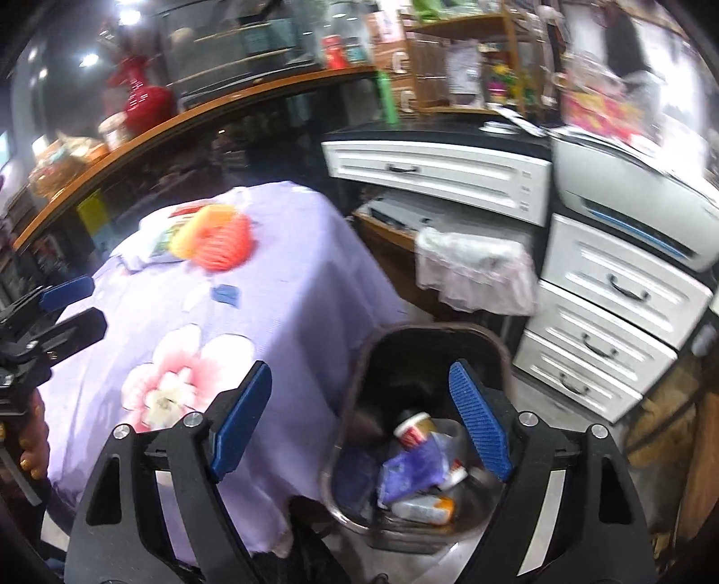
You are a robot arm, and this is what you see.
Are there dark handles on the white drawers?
Yes, the white drawers have dark handles.

What's the front-to-back distance from the cup seen at (416, 431) to the spot at pixel (488, 196), relative to the camera? Roughly is fine.
8 cm

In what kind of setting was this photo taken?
The photo was taken in a cluttered indoor room with a covered table, a counter and drawers.

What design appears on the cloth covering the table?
The cloth bears a large pink and white flower design.

I need to know if the black trash bin seen at (364, 361) is closer than 20 cm to the camera. Yes or no?
no

